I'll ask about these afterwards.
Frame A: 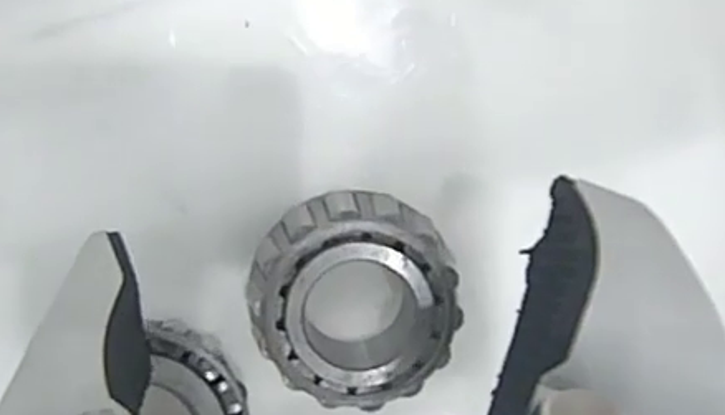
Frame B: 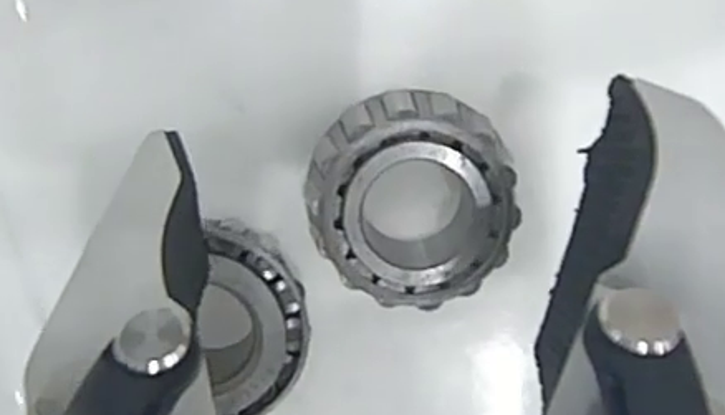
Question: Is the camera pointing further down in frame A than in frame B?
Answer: no

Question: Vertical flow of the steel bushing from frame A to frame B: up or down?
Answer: up

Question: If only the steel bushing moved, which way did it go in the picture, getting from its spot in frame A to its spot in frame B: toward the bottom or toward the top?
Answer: toward the top

